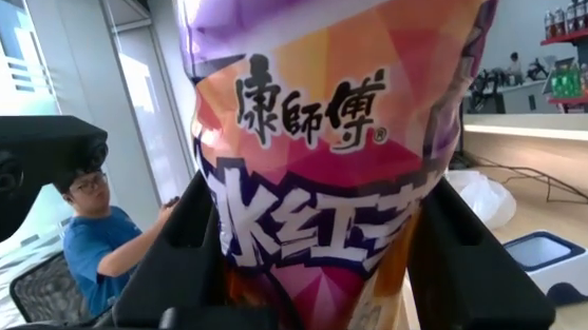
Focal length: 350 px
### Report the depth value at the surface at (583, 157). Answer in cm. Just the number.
77.9

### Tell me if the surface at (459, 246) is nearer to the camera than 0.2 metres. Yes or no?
Yes.

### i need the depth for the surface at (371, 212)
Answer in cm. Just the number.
7.2

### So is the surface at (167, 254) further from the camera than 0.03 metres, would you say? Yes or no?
Yes.

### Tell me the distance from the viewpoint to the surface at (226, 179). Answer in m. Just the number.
0.069

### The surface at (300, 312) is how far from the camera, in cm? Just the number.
8.5

